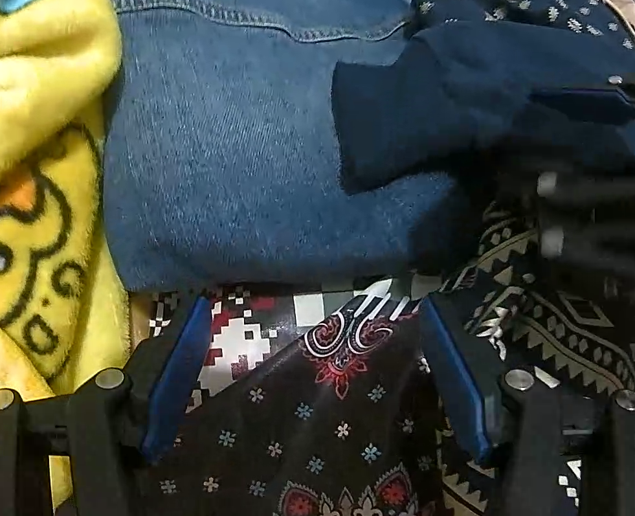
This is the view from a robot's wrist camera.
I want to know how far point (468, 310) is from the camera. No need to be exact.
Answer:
Roughly 132 mm
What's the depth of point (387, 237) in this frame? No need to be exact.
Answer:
Roughly 152 mm
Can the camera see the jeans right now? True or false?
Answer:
True
